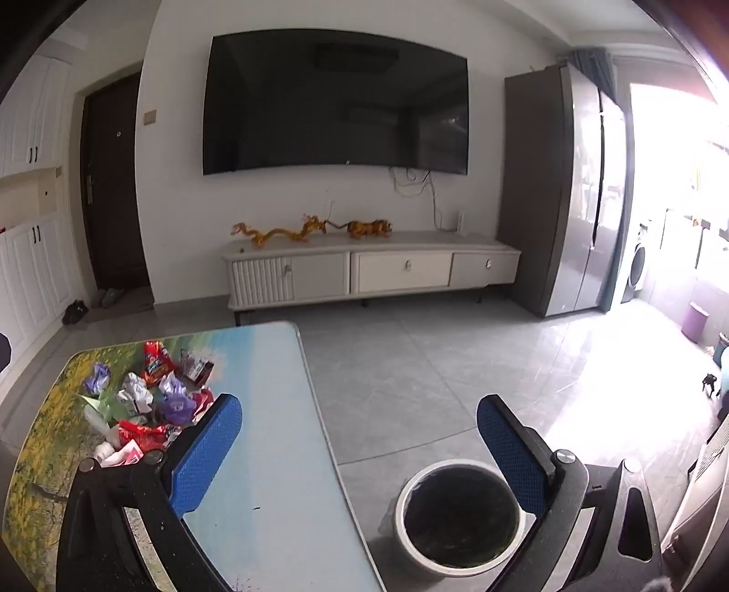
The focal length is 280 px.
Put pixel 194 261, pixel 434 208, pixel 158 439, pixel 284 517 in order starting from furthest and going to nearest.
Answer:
1. pixel 434 208
2. pixel 194 261
3. pixel 158 439
4. pixel 284 517

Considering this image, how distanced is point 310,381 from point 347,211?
133.4 centimetres

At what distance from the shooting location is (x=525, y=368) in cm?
109.3

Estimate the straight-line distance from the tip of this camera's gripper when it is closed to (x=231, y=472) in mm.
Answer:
228

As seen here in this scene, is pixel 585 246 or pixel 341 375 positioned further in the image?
pixel 585 246

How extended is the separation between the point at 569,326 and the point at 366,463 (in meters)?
1.51

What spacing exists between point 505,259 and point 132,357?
71.31 inches

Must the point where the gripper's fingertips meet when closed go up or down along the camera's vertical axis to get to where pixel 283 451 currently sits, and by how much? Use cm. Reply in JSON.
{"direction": "down", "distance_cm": 11.4}

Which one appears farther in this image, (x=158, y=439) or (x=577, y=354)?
(x=577, y=354)

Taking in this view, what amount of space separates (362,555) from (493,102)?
84.09 inches

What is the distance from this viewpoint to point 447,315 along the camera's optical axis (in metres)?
1.45

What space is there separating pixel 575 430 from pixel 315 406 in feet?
3.39

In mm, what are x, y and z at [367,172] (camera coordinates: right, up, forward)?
(43, 809, 1422)

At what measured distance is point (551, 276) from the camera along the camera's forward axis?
1.37 meters

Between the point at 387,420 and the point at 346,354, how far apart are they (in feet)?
1.19

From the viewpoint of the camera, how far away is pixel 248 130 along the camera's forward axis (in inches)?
44.25

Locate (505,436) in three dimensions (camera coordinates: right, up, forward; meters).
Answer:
(0.050, -0.041, 0.080)

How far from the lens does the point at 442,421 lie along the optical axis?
2.848ft

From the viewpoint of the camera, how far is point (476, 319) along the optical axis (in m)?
1.43

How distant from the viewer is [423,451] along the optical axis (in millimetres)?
769

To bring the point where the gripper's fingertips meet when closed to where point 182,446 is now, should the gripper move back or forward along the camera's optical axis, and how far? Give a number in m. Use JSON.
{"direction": "back", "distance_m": 0.062}

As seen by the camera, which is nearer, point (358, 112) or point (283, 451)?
point (283, 451)

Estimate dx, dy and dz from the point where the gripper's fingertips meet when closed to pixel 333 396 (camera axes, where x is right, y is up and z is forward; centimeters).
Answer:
(-9.4, -24.0, 82.4)

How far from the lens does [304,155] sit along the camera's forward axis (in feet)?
4.16

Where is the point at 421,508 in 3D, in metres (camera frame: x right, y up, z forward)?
(0.130, -0.404, 0.483)

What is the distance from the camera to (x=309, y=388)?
367 millimetres

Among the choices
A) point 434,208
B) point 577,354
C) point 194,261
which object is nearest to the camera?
point 577,354
